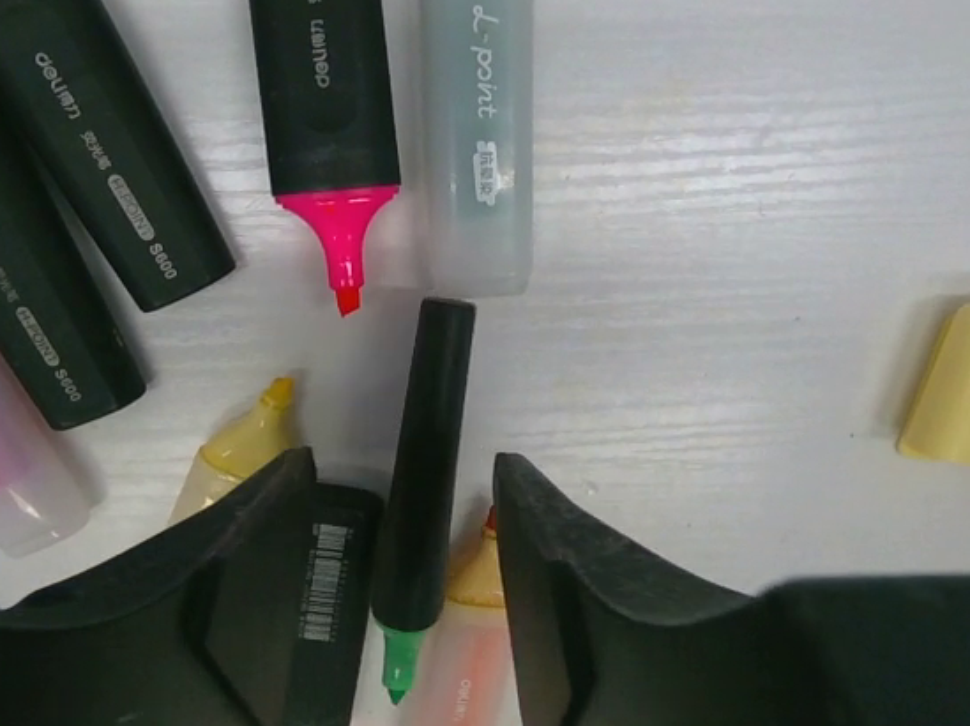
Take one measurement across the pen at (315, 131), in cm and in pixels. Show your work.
True span ≈ 2.6 cm
Edges: (266, 137), (393, 123)
Span in the image = √((393 - 266)² + (137 - 123)²) = 128 px
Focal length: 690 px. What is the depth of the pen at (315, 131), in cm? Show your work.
Distance = focal length · true span / span in the image = 690 · 2.6 / 128 = 14.0 cm
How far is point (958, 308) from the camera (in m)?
0.17
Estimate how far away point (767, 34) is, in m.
0.15
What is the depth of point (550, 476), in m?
0.18
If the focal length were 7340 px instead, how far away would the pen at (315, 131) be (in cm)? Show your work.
Distance = focal length · true span / span in the image = 7340 · 2.6 / 128 = 149.1 cm
